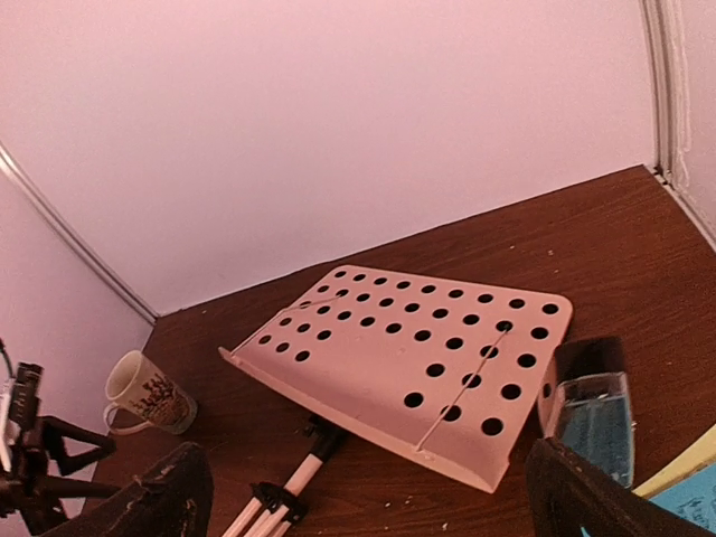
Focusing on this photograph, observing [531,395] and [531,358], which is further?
[531,358]

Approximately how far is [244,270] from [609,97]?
72.6 centimetres

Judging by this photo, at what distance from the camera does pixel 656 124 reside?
44.7 cm

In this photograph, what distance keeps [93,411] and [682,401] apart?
104.0cm

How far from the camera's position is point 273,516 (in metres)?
0.336

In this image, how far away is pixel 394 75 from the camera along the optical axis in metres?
0.472

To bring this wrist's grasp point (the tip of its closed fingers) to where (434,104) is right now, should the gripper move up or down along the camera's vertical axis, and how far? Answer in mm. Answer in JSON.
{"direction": "up", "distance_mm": 281}

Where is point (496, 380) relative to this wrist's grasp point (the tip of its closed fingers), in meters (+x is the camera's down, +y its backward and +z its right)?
(0.059, -0.257, 0.130)

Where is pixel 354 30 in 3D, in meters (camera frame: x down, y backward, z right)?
(-0.309, -0.434, -0.012)

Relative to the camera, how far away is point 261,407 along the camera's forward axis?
51.5cm

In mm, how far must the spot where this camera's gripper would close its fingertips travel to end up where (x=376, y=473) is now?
330

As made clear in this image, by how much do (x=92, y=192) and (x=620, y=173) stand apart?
99.9 centimetres

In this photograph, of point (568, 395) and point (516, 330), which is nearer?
point (568, 395)

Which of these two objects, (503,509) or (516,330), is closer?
(503,509)

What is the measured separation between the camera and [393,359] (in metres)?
0.419

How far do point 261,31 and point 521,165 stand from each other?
1.408 feet

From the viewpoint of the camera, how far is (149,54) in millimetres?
461

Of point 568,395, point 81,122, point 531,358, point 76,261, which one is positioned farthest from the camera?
point 76,261

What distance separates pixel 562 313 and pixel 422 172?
0.977 feet

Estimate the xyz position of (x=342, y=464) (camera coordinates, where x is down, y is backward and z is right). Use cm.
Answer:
(23.0, -39.8, -2.4)

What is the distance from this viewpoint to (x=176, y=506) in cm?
7.2

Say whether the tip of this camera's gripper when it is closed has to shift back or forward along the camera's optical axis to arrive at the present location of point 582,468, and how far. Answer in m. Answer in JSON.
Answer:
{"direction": "back", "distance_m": 0.023}

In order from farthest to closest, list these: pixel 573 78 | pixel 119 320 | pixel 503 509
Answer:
pixel 119 320, pixel 573 78, pixel 503 509

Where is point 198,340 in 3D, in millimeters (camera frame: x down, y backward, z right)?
(152, -716, -336)

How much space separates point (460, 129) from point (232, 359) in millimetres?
464

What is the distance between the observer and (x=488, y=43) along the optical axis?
423 mm

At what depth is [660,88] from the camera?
0.399 m
